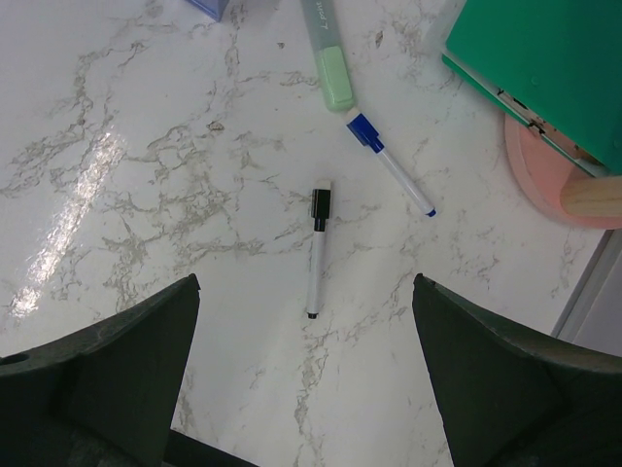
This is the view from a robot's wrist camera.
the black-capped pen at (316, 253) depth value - 30.9 cm
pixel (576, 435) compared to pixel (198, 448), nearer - pixel (576, 435)
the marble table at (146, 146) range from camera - 28.5 cm
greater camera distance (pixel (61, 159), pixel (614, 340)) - pixel (614, 340)
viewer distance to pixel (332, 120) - 30.7 cm
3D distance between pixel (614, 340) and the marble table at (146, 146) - 47.3 cm
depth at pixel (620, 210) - 26.7 cm
